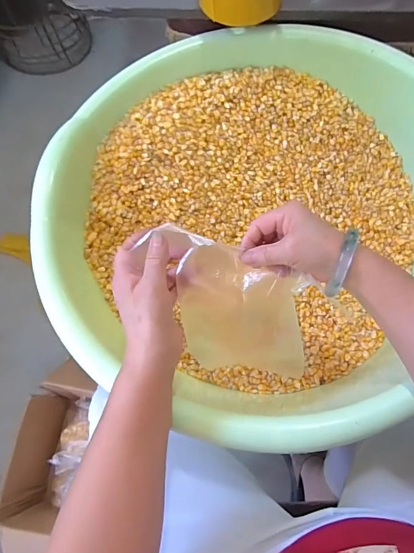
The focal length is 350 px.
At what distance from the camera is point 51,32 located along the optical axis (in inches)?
50.52

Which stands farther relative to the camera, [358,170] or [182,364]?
[358,170]

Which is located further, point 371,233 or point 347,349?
point 371,233

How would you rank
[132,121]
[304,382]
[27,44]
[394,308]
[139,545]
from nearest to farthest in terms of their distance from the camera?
[139,545]
[394,308]
[304,382]
[132,121]
[27,44]

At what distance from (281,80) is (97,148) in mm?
304

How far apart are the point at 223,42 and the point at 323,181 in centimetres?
25.9

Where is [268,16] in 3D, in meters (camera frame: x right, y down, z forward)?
(0.091, -0.371, 0.493)

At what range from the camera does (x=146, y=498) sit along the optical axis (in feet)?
0.939

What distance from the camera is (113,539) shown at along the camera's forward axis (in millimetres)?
264

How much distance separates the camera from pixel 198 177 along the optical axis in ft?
1.763

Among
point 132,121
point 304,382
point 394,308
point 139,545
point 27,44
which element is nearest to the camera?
point 139,545

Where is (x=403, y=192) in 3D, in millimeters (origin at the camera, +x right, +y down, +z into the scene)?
(317, -135, 524)

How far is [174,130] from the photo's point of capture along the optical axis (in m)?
0.527

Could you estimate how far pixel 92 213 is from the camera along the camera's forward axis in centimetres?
50.0

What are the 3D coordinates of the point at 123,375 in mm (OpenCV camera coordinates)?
(-70, 85, 307)

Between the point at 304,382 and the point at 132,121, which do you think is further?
the point at 132,121

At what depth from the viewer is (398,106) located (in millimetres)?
498

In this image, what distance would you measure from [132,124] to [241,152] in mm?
166

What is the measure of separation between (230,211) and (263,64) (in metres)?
0.244

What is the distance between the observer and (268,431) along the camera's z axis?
12.48 inches

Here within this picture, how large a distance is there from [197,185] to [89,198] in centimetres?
15.5

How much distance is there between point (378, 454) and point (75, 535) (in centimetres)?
35.5

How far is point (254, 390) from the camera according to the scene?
46.3cm
